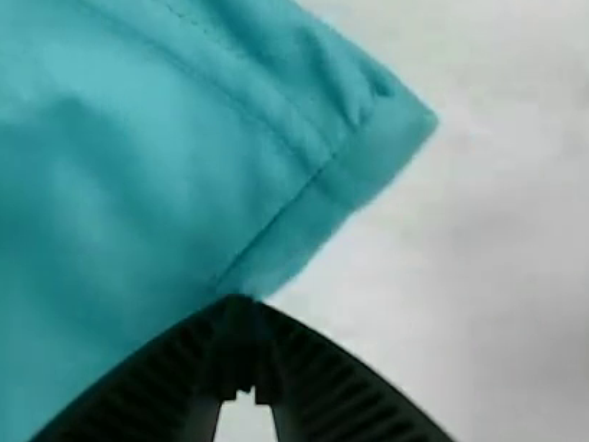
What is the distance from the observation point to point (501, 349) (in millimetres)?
172

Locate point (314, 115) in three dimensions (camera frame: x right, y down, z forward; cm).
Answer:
(0.4, -2.0, 12.6)

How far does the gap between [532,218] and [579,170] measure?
0.014 metres

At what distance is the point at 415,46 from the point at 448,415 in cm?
11.3

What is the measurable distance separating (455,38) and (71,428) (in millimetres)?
92

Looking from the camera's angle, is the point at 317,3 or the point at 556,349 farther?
the point at 556,349

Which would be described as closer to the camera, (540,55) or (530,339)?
(540,55)

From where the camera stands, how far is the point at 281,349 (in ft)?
0.377

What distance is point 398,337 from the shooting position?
0.169 m

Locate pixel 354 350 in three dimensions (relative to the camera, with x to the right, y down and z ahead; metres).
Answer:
(0.016, 0.034, 0.172)

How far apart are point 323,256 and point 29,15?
7.9 centimetres

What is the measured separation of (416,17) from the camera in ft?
0.388

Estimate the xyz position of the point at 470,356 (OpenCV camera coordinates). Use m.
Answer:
(0.046, 0.035, 0.174)

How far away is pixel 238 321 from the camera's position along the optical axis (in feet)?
0.401

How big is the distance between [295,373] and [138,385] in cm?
2.5

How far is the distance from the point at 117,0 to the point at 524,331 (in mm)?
124

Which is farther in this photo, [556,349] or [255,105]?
[556,349]

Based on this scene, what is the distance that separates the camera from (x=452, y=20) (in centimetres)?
11.9

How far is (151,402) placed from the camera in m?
0.098

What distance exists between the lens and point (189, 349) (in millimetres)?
113

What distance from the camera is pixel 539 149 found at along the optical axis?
0.136m
